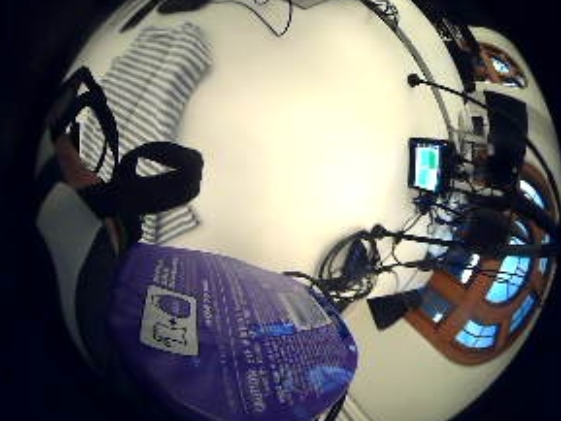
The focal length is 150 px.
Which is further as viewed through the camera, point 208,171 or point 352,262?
point 352,262

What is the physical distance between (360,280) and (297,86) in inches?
15.65

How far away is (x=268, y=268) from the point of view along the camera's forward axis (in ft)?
0.919

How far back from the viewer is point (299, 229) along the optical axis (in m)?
0.269

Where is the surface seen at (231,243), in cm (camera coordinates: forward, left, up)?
(23.6, 7.8, -5.3)

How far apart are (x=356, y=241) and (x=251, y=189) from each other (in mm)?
247

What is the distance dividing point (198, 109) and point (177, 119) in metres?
0.030

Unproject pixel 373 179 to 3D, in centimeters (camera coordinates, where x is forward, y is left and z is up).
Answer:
(28.4, -20.2, 6.7)

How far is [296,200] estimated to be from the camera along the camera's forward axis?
0.807 feet

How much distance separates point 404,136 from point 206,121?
43.0 cm

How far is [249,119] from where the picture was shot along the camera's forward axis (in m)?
0.180

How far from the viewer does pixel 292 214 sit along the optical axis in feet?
0.830

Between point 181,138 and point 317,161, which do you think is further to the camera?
point 317,161

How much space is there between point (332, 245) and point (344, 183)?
137 millimetres

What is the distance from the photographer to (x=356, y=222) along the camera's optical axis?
0.308 metres

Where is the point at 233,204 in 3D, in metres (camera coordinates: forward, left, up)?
(0.216, 0.068, 0.008)

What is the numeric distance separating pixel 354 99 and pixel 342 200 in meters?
0.197

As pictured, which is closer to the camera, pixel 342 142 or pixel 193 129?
pixel 193 129

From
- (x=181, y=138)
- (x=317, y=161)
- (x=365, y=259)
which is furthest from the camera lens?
(x=365, y=259)

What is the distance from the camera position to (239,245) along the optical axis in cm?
24.1

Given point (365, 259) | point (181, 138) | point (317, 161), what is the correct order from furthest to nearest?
point (365, 259) → point (317, 161) → point (181, 138)

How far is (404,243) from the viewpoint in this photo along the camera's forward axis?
0.442 metres

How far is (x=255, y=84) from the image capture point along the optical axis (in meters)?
0.163
